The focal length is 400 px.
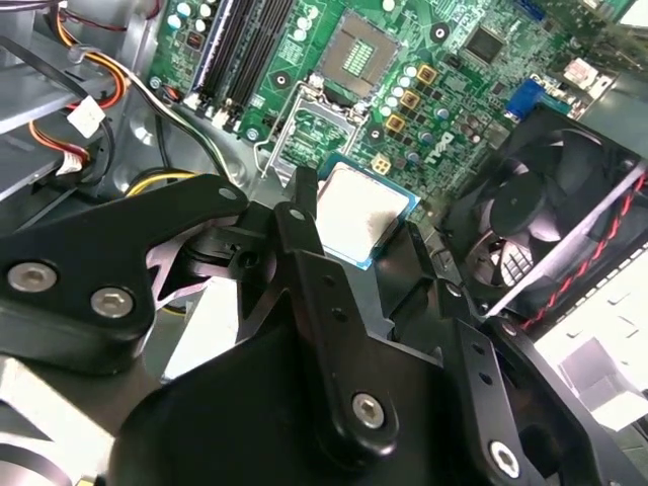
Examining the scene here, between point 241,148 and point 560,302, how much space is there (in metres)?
0.232

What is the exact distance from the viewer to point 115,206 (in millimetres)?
84

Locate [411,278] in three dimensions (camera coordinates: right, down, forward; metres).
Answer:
(0.029, 0.013, 0.130)

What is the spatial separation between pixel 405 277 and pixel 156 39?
0.236 metres

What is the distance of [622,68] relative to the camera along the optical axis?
0.741ft

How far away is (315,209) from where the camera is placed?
0.123 metres

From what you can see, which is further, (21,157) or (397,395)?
(21,157)

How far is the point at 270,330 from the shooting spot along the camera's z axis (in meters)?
0.078

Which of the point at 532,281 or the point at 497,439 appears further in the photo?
the point at 532,281

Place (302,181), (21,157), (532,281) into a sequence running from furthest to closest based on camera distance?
1. (21,157)
2. (532,281)
3. (302,181)

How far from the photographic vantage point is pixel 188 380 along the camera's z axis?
0.062 metres

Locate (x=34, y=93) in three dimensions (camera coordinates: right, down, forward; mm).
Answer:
(-140, -71, 192)

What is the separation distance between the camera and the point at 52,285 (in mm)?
62

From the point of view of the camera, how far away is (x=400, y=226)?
15.3 centimetres

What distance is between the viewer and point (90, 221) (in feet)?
0.253

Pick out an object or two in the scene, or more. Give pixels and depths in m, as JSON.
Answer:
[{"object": "motherboard", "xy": [462, 77], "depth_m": 0.266}, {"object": "open socket", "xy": [359, 46], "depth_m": 0.256}]

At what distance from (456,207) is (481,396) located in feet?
0.629

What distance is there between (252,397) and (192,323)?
14.3 centimetres
